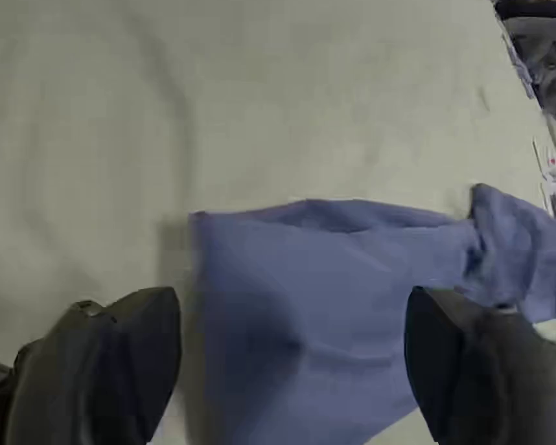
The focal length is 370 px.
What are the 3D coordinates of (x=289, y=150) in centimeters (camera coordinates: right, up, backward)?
(0.7, 4.2, -21.3)

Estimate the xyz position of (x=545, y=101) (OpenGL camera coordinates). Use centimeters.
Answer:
(172.1, 66.9, -185.9)

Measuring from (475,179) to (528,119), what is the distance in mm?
445

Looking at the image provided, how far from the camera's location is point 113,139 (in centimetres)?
15.1

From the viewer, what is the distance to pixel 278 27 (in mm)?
233

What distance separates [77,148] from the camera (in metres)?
0.140

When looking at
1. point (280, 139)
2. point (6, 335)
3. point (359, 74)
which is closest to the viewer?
point (6, 335)

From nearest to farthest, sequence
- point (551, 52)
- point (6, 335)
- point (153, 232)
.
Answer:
point (6, 335)
point (153, 232)
point (551, 52)

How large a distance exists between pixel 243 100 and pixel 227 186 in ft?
0.178

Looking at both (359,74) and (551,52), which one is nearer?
(359,74)

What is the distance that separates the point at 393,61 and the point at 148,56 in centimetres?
24.8

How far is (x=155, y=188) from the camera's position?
0.524 feet

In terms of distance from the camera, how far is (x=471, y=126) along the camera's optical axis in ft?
1.329

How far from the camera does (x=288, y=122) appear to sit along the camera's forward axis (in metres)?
0.219

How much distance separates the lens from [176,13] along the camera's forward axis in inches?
7.20

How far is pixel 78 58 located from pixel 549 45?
72.86 inches

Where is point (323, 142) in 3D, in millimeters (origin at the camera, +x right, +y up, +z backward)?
(29, 51, -232)

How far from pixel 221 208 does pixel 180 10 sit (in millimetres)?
120

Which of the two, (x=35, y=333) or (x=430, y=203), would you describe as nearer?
(x=35, y=333)

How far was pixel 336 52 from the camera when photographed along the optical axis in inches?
10.56

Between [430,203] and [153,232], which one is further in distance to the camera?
[430,203]

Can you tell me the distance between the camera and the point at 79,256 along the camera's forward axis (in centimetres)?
13.6
